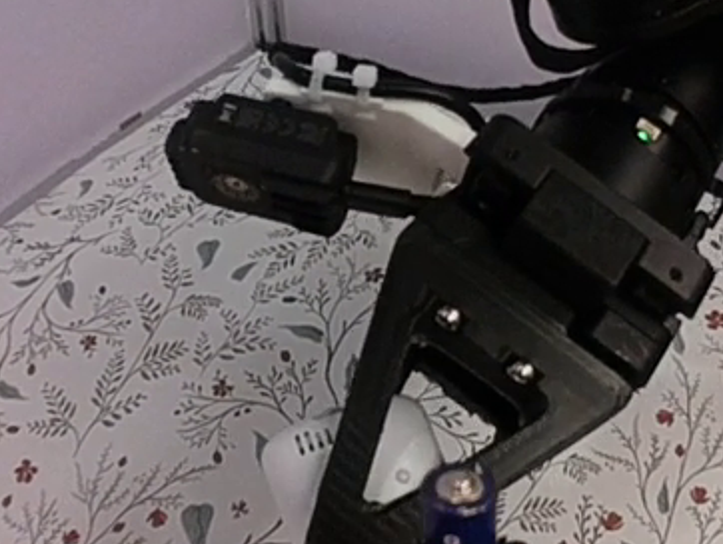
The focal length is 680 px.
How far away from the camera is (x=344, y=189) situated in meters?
0.191

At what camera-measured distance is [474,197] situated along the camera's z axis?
0.533 ft

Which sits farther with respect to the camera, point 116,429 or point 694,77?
point 116,429

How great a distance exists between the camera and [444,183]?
0.186 m

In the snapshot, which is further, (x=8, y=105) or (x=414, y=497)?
(x=8, y=105)

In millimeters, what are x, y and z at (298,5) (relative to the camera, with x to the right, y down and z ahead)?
(-81, -317, 776)

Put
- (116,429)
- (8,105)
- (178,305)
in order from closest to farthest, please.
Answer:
(116,429), (178,305), (8,105)

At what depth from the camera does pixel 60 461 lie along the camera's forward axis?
398 mm

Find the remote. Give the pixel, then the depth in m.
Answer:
[398, 455], 0.163 m

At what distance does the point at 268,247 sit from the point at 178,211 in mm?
97

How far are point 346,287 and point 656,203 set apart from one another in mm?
333

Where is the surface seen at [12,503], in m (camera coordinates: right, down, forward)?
(-0.221, 0.145, 0.377)

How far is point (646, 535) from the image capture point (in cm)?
33.5

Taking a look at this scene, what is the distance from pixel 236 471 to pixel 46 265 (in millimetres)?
260

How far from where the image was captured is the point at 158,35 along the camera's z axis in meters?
0.691

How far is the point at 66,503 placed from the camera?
1.237ft

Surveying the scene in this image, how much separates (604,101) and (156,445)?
1.102ft

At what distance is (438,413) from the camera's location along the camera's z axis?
1.342 feet
